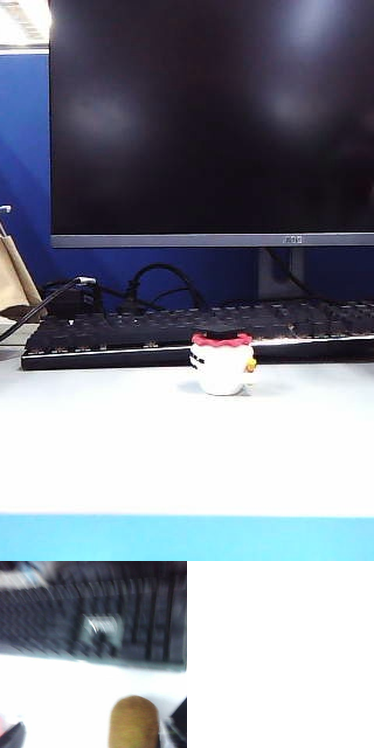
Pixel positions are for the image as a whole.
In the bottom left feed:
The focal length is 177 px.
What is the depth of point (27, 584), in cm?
32.8
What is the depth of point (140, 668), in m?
0.240
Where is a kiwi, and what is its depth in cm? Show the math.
Position in the image: (133, 721)
Opposite edges: (110, 721), (158, 721)
Apparent size = 158 - 110 = 48 px
Actual size ~ 5.0 cm
Depth = focal length * actual size / apparent size = 177 * 5.0 / 48 = 18.4 cm
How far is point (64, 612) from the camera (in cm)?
26.8
